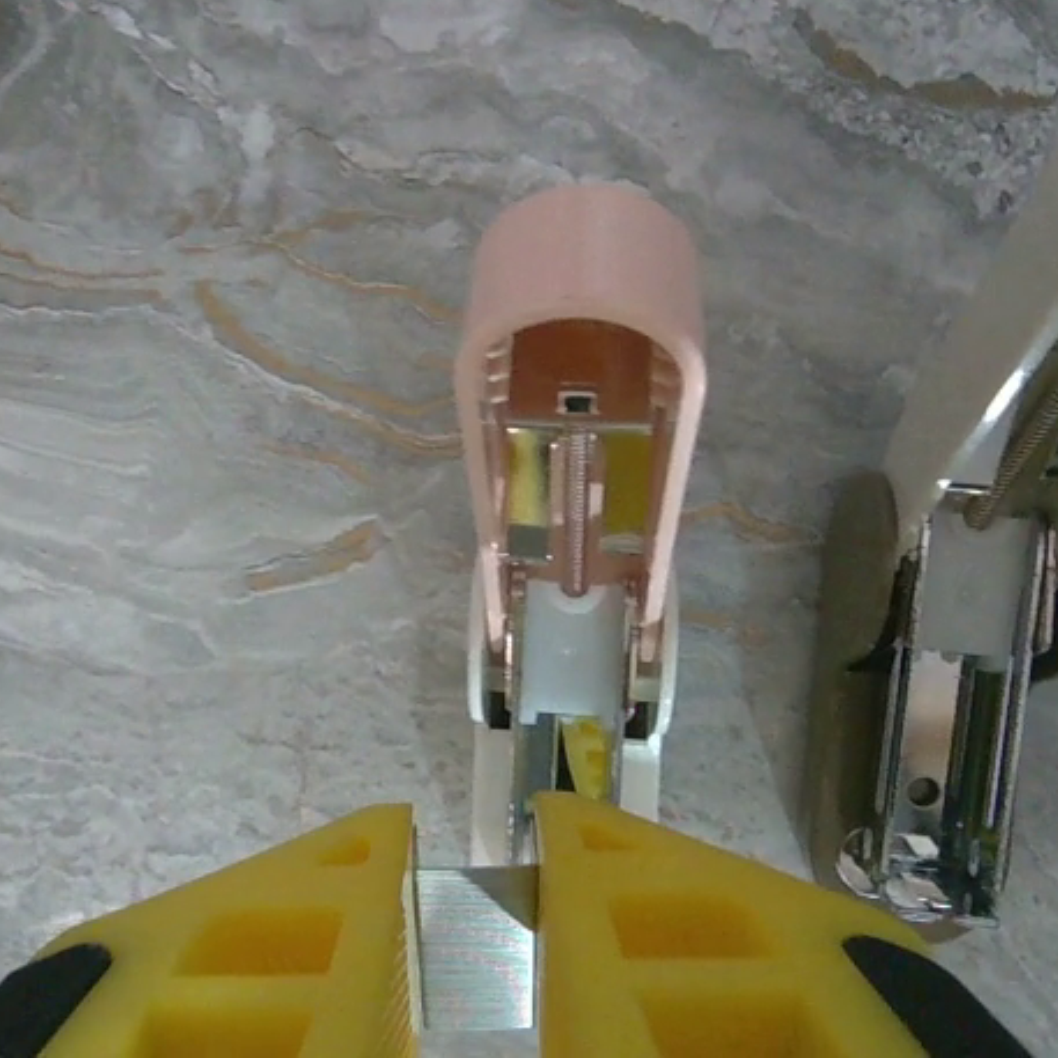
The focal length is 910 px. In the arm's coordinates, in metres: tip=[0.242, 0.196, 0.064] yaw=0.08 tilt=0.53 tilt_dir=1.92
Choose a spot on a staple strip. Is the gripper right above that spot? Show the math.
Staple strip: at (475, 971)
Going straight down, the gripper lands at: (476, 845)
Error right in the picture ≈ 0.000 m
Error up in the picture ≈ -0.011 m
Picture right, in the arm's axes = (cos(yaw), sin(yaw)) = (cos(0.08), sin(0.08)) = (0.997, 0.080)
Picture up, in the arm's axes = (-sin(yaw), cos(yaw)) = (-0.080, 0.997)
Move = error right × picture right + error up × picture up = 0.000 × (0.997, 0.080) + (-0.011) × (-0.080, 0.997) = (0.001, -0.011) m
Target = tip + move = (0.242, 0.196) + (0.001, -0.011) = (0.243, 0.185) m
Length of the move = √(0.001² + (-0.011)²) = 0.011 m
Lined up (within 0.02 m)? 0.011 < 0.02, so yes
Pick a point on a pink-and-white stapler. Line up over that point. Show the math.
Pink-and-white stapler: at (575, 413)
Going straight down, the gripper lands at: (476, 845)
Error right in the picture ≈ 0.011 m
Error up in the picture ≈ 0.042 m
Picture right, in the arm's axes = (cos(yaw), sin(yaw)) = (cos(0.08), sin(0.08)) = (0.997, 0.080)
Picture up, in the arm's axes = (-sin(yaw), cos(yaw)) = (-0.080, 0.997)
Move = error right × picture right + error up × picture up = 0.011 × (0.997, 0.080) + 0.042 × (-0.080, 0.997) = (0.008, 0.043) m
Target = tip + move = (0.242, 0.196) + (0.008, 0.043) = (0.250, 0.239) m
Length of the move = √(0.008² + 0.043²) = 0.044 m
Lined up already (within 0.02 m)? 0.044 ≥ 0.02, so no
